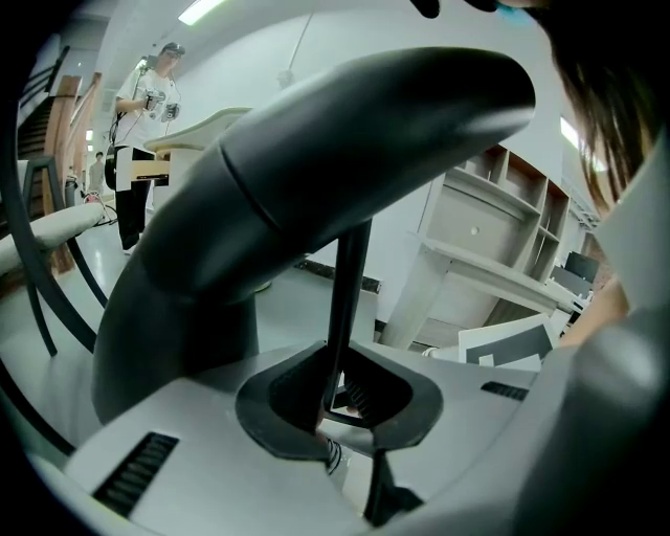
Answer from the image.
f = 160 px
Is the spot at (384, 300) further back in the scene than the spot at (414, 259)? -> yes
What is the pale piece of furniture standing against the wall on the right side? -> A desk with shelves
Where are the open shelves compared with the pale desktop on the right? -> The open shelves are above the desktop.
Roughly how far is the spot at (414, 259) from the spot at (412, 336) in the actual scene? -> Around 465 mm, point to point.
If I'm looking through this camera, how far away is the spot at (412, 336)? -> Estimated at 531 mm.
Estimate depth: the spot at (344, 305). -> Estimated at 81 mm.
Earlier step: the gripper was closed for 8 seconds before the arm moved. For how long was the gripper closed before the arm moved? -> 8 seconds
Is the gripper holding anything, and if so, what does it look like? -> Can't tell for sure from this view
